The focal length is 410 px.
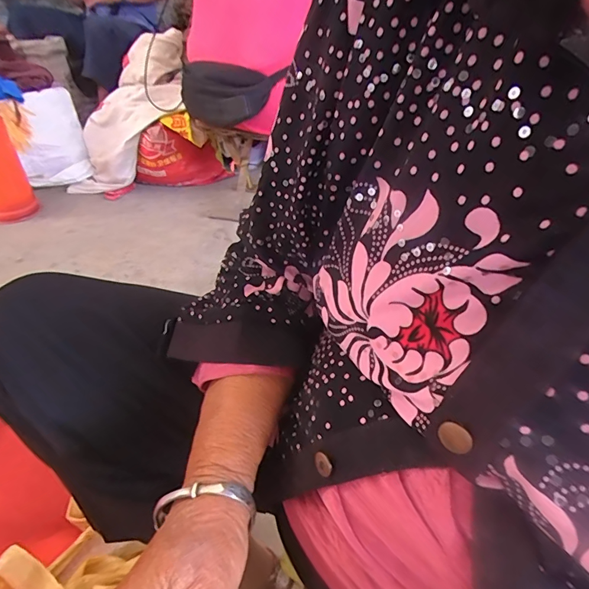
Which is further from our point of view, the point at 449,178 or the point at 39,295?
the point at 39,295

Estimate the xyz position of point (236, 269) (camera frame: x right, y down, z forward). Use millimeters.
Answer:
(-45, -19, 317)

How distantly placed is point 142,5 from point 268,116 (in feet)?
4.36

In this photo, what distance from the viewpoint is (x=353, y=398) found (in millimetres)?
224

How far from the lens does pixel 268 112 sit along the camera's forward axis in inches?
41.72

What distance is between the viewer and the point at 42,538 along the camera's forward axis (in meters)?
0.54

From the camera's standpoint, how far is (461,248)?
0.16 metres

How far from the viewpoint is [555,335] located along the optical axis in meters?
0.13

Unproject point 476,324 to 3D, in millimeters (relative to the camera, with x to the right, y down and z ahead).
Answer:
(73, 12, 163)

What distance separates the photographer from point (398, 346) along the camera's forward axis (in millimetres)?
188

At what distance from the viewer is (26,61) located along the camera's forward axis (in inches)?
59.26

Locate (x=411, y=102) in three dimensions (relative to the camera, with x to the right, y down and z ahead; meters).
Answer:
(0.050, -0.083, 0.177)

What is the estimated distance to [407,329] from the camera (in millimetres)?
183

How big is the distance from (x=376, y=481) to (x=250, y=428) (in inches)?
3.39

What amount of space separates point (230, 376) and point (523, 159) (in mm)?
205

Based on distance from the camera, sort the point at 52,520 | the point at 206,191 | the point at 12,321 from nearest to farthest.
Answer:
the point at 12,321, the point at 52,520, the point at 206,191

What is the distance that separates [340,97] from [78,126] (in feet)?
5.39

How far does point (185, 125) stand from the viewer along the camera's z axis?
4.456ft

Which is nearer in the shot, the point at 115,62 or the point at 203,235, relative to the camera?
the point at 203,235

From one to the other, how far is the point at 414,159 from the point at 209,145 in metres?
1.47

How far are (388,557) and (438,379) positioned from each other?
10.1 cm

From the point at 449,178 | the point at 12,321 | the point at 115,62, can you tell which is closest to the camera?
the point at 449,178

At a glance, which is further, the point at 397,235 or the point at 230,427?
the point at 230,427
